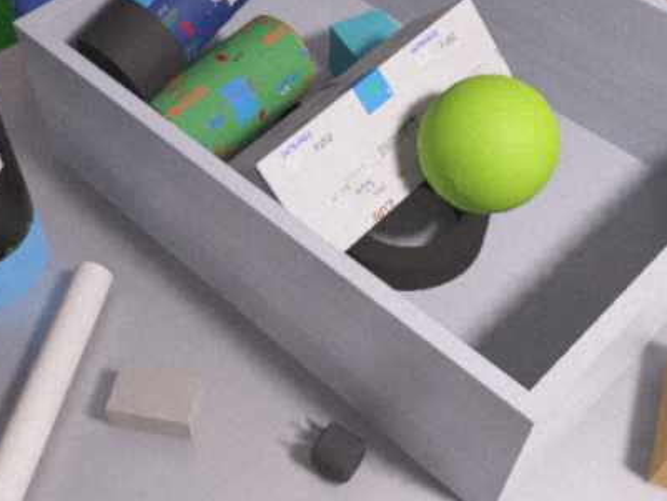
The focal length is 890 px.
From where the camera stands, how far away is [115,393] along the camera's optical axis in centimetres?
50.6

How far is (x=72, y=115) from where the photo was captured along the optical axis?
57.8 centimetres

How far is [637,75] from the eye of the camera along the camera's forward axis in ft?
2.02

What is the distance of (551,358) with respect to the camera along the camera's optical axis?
554 mm

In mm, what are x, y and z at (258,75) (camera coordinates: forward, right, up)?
(606, -52, 119)

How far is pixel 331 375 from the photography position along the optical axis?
1.727 ft

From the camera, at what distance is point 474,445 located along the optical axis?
45.0 cm

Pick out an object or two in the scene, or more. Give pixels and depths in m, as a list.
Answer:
- box [368,127]: 0.524 m
- charger [335,450]: 0.486 m

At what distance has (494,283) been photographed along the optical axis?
58.7 centimetres

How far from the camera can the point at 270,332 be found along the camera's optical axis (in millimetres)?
555
